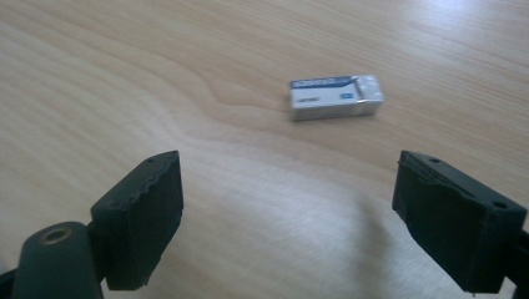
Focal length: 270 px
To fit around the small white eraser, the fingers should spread 2 cm.
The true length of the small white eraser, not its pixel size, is 4 cm.
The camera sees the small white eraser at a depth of 13 cm.
